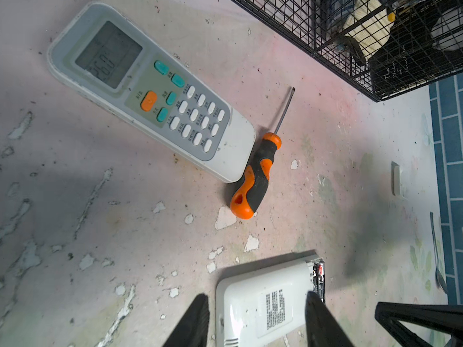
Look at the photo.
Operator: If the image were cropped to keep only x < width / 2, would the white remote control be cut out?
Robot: no
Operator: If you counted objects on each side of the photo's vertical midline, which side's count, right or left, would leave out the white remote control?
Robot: right
